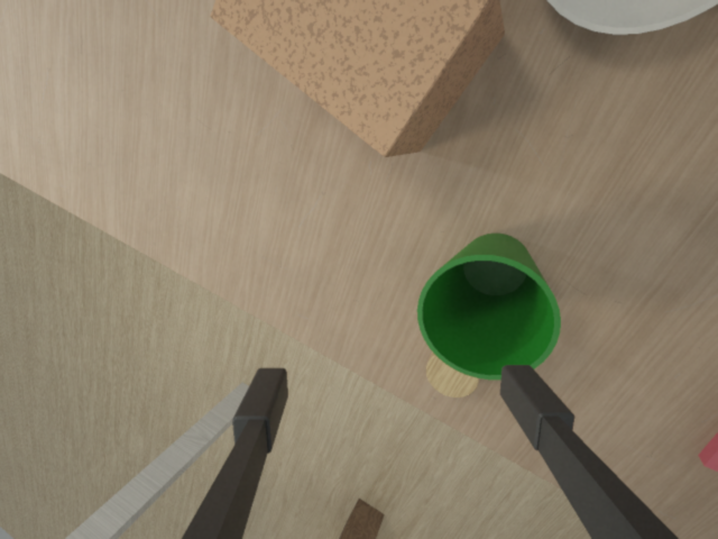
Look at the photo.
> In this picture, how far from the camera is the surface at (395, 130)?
20.3 cm
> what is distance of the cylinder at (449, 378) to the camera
30.2 cm
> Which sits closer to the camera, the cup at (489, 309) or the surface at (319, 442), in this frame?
the cup at (489, 309)
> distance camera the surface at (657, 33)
21.5 cm
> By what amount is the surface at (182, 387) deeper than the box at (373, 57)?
160.4 cm
